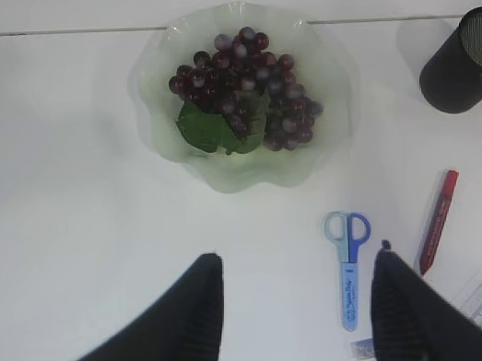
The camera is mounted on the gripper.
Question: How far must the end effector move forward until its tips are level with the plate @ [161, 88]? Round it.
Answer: approx. 0.36 m

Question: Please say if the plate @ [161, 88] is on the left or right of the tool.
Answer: left

